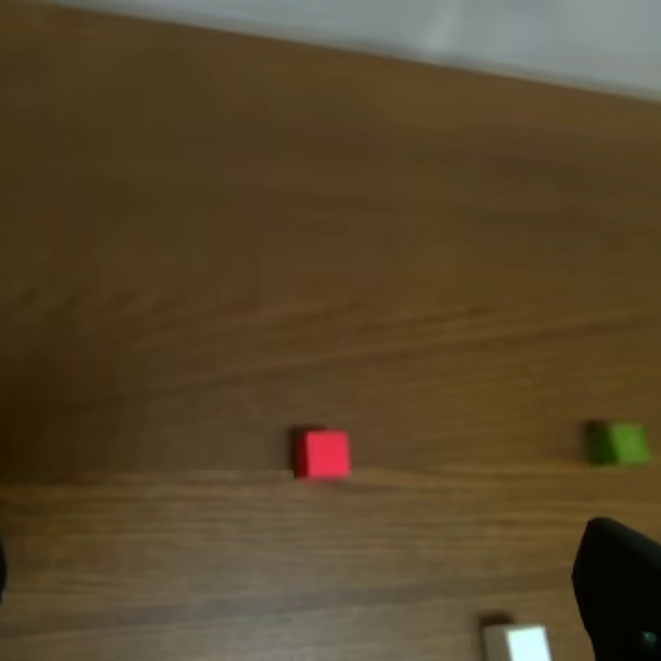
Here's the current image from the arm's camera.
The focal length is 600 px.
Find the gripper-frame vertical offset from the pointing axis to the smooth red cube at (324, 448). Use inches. 6.0 down
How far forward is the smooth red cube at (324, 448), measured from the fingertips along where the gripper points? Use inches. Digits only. 8.8
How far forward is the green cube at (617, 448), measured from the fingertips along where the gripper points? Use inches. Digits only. 11.8
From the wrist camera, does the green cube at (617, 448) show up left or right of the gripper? right
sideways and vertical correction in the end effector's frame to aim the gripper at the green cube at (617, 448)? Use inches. 9.1 right and 7.9 down
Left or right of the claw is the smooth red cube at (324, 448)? right
